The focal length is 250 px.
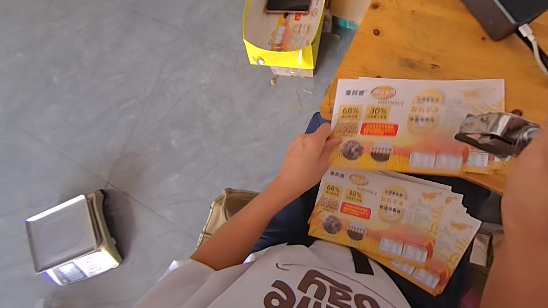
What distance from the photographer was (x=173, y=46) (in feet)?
3.676

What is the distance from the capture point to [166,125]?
42.79 inches

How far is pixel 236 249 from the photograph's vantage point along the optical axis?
1.227 feet

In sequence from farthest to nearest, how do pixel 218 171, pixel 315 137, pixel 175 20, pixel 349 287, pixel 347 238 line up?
pixel 175 20 → pixel 218 171 → pixel 347 238 → pixel 315 137 → pixel 349 287

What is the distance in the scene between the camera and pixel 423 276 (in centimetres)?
42.0

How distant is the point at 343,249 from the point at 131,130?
107.3cm

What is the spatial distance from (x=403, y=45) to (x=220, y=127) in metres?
0.753

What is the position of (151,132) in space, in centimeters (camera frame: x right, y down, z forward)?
(-55.5, -9.6, 111.2)

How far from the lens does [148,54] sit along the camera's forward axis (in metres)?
1.144

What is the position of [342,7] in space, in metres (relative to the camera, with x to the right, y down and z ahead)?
(0.221, -0.475, 0.792)

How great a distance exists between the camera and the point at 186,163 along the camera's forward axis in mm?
1053

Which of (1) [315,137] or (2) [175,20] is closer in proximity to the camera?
(1) [315,137]

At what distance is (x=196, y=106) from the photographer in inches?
41.90

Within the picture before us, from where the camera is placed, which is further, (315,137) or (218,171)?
(218,171)

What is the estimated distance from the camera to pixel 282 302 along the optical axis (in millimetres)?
246

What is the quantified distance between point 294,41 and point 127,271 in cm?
120.1

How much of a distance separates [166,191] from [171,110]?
356 mm

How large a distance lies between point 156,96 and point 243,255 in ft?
3.156

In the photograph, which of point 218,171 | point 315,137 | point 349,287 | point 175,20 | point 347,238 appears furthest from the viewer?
point 175,20

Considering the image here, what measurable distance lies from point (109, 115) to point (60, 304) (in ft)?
2.943

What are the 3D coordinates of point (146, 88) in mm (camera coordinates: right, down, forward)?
(-589, -301, 1128)

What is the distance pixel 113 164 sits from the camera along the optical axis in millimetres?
1125

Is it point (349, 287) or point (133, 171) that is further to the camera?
point (133, 171)
